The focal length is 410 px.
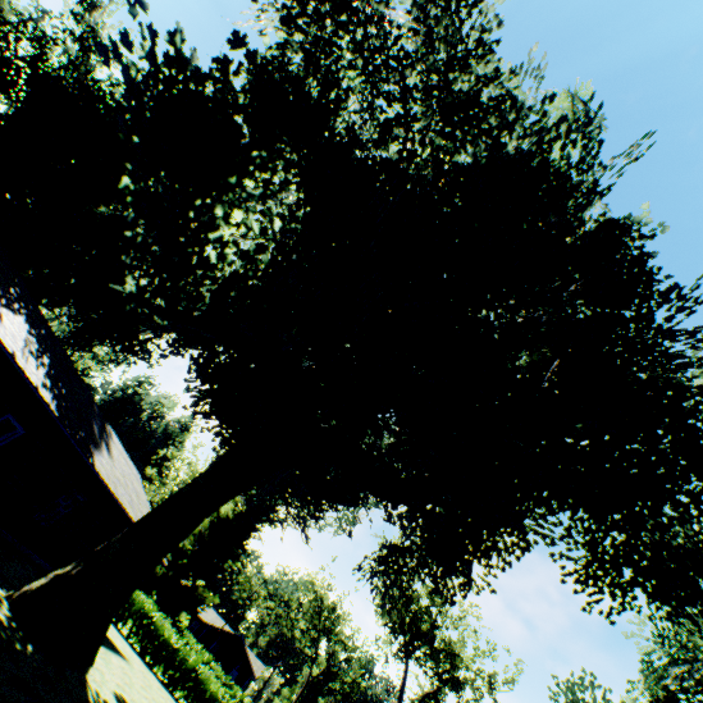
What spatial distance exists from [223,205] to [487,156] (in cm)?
873

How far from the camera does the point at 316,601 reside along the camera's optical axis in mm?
63734

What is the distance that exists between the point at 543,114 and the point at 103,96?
29.6 metres

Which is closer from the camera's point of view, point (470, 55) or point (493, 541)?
point (470, 55)

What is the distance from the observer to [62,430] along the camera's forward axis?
15.7 meters

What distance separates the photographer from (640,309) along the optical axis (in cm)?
1542

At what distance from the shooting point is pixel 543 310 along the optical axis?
12366mm

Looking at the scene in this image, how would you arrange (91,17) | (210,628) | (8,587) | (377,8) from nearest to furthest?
(8,587), (377,8), (91,17), (210,628)

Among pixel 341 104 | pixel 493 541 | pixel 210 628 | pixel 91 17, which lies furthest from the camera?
pixel 210 628

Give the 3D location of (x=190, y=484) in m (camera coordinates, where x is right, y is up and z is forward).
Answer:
(-5.67, -4.74, 14.48)

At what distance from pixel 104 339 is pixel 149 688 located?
84.3 feet

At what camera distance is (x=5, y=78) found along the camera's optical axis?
25174 millimetres

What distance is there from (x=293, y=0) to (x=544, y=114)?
9.08 meters

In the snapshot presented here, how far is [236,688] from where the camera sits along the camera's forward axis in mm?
41852

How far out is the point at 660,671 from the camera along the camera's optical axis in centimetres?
2047

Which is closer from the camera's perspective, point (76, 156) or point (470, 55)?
point (470, 55)

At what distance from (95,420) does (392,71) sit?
19.3 meters

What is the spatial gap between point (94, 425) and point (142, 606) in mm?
12759

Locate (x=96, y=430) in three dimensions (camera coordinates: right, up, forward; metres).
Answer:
(-11.64, -3.70, 19.13)

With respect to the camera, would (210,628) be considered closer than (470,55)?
No

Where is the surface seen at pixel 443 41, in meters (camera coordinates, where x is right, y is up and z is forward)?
(3.78, 12.49, 17.19)

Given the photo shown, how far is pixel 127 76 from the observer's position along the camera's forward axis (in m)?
10.1

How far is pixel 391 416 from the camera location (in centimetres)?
2347
